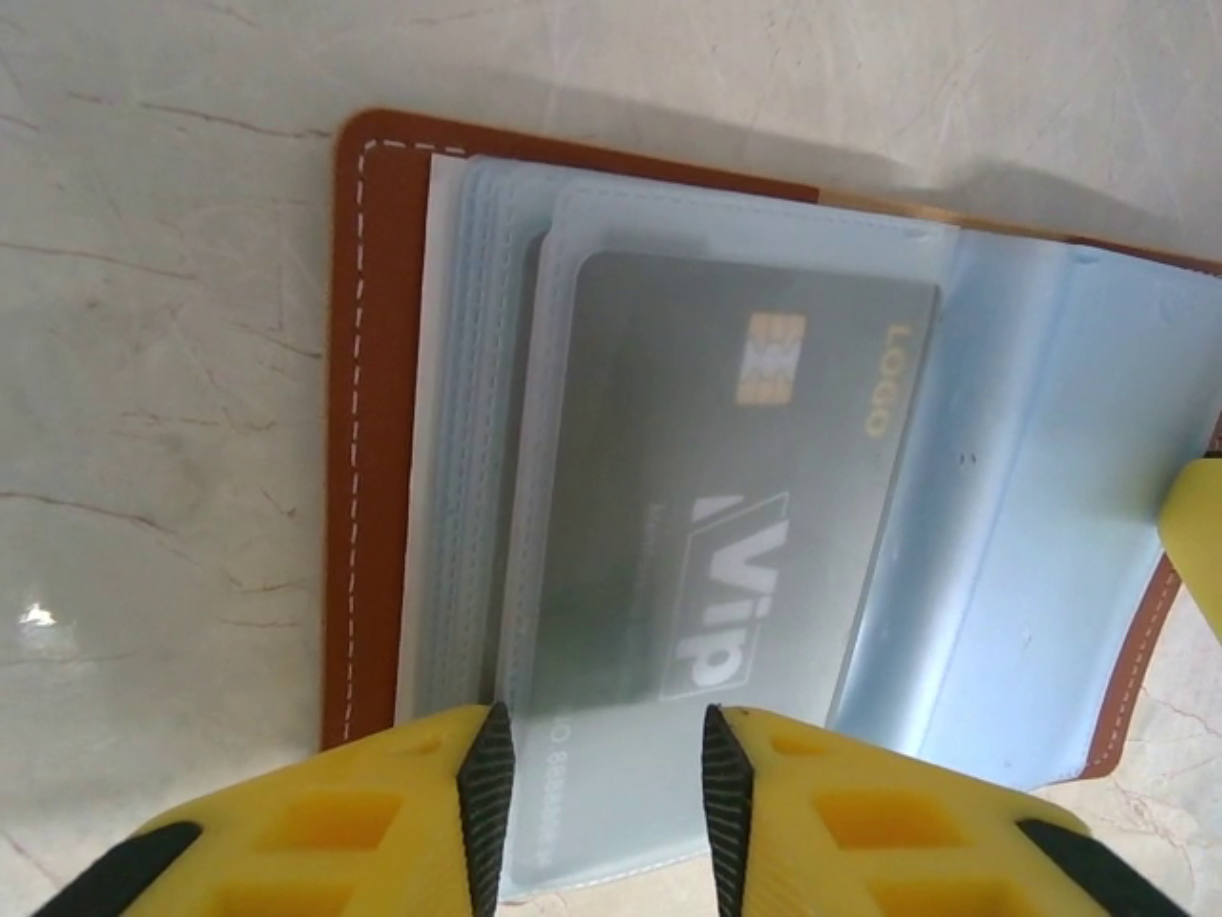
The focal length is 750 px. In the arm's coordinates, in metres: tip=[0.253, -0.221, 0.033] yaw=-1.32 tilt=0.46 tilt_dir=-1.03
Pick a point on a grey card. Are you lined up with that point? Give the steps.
Grey card: at (726, 499)
Going straight down, the gripper lands at: (583, 712)
Gap right in the picture: about 0.020 m
Gap up in the picture: about 0.027 m
Picture right, in the arm's axes = (cos(yaw), sin(yaw)) = (cos(-1.32), sin(-1.32)) = (0.248, -0.969)
Picture up, in the arm's axes = (-sin(yaw), cos(yaw)) = (0.969, 0.248)
Move = gap right * picture right + gap up * picture up = 0.020 * (0.248, -0.969) + 0.027 * (0.969, 0.248) = (0.031, -0.013) m
Target = tip + move = (0.253, -0.221) + (0.031, -0.013) = (0.284, -0.234) m
Length of the move = sqrt(0.031^2 + (-0.013)^2) = 0.034 m
Lined up (within 0.02 m)? 0.034 >= 0.02, so no
